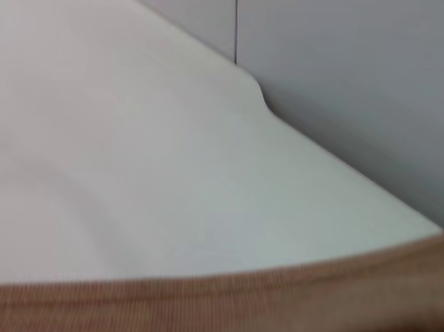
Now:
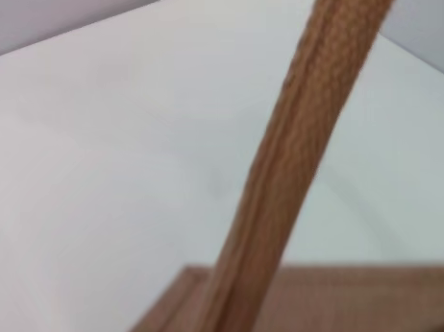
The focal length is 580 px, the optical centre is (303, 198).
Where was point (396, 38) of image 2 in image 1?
[168, 11]
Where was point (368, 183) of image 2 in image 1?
[127, 172]
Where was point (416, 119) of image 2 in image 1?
[188, 99]
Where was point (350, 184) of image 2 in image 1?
[105, 174]
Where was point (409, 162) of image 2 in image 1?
[178, 147]
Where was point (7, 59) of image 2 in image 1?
out of view
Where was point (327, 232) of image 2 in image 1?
[71, 234]
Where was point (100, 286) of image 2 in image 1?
out of view
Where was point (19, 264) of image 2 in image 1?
out of view
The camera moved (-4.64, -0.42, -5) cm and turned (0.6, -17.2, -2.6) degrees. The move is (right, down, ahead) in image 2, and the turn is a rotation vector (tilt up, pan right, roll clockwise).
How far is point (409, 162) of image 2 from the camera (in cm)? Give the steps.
Match in image 1: (178, 147)
Lens distortion: small
Corrected for the turn = (178, 147) rotated by (-0.6, 17.2, 2.6) degrees = (356, 152)
Parallax in x = 356 − 409 = -53 px
Pixels from centre = 356 − 303 = 53 px
Depth = (focal length × move right − pixels from centre × move ahead) ÷ parallax = (580 × (-4.64) − 53 × (-5)) ÷ (-53) = (-2691.2 − (-265)) ÷ (-53) = -2426.2 ÷ (-53) = 45.8 cm
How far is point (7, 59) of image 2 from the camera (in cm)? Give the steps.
Match in image 1: out of view, so can't triangulate
Estimated depth ≈ 65.1 cm
